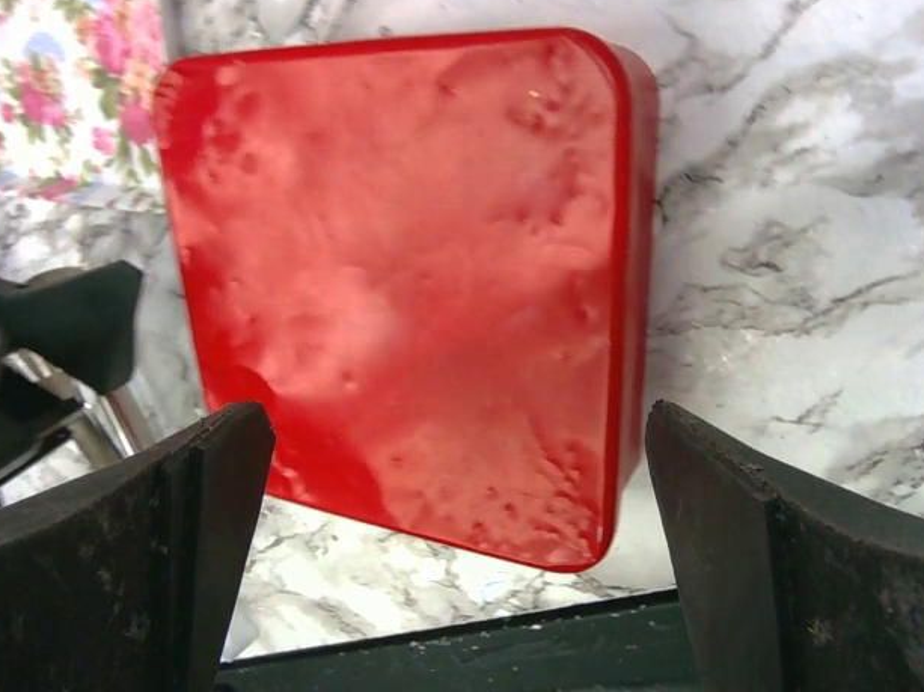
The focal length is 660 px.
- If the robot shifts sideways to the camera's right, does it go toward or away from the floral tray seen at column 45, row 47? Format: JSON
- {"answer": "away from"}
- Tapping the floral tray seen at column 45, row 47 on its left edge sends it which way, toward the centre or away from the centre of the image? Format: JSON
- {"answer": "toward the centre"}
